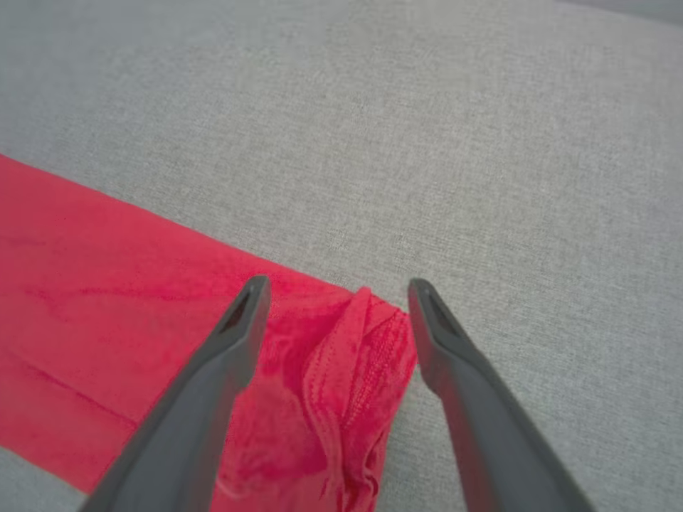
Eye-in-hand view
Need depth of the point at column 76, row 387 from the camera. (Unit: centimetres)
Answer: about 16.0 centimetres
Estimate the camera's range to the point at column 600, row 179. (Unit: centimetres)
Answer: about 20.0 centimetres
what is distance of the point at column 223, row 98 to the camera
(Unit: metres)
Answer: about 0.229 metres
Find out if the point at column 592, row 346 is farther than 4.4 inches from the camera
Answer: yes
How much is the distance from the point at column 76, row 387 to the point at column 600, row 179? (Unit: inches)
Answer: about 11.7 inches
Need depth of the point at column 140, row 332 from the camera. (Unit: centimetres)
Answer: about 16.7 centimetres
